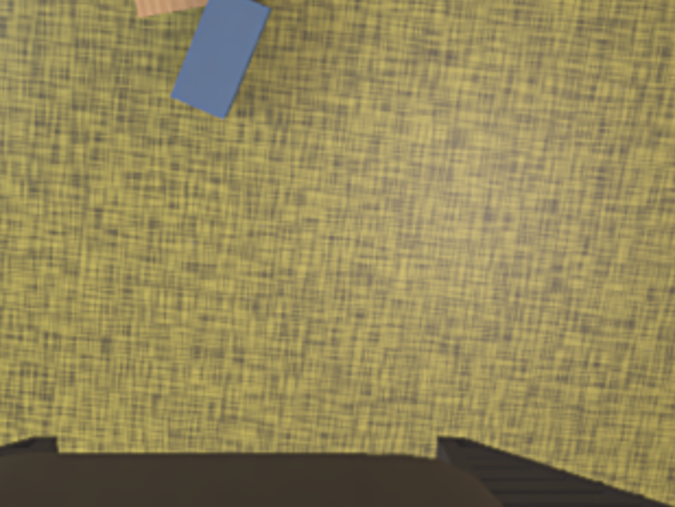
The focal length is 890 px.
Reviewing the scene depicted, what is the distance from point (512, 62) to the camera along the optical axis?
40.0cm

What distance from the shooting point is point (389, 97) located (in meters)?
0.40

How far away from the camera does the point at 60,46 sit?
39.2 centimetres

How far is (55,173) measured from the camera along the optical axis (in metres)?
0.41

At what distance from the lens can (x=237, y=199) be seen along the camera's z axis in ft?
1.36

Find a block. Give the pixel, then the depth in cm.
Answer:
[221,51], 36.2 cm

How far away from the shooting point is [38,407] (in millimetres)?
439

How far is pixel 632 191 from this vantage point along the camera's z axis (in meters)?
0.42
